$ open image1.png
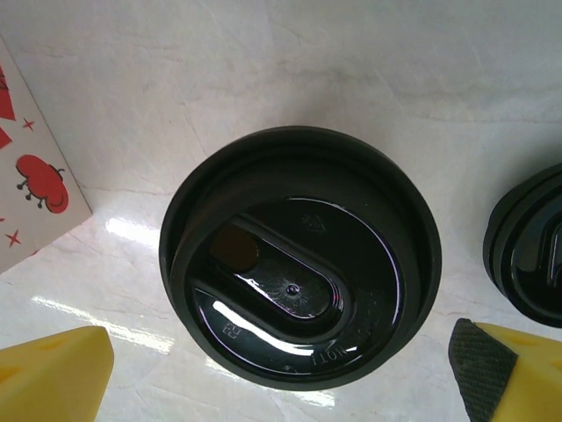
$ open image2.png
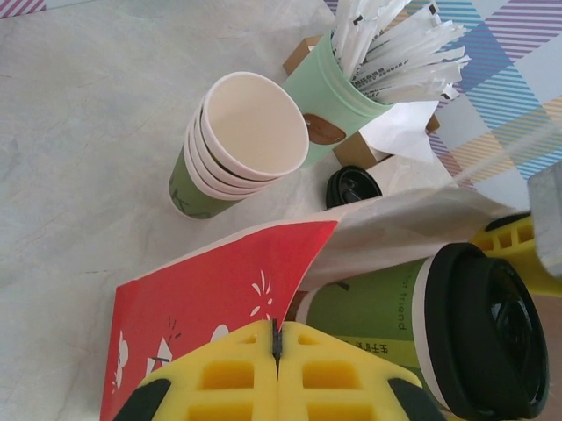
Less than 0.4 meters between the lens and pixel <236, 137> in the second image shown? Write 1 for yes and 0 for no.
1
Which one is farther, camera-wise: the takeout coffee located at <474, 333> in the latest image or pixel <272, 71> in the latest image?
That would be pixel <272, 71> in the latest image.
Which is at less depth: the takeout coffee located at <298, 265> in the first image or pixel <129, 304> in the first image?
I'd say the takeout coffee located at <298, 265> in the first image.
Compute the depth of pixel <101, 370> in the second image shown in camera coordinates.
That's 0.290 meters.
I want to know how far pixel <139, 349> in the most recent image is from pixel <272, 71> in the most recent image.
I'd say 0.425 meters.
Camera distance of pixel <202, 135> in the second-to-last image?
0.209 meters.
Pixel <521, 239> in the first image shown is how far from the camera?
Roughly 0.174 meters.
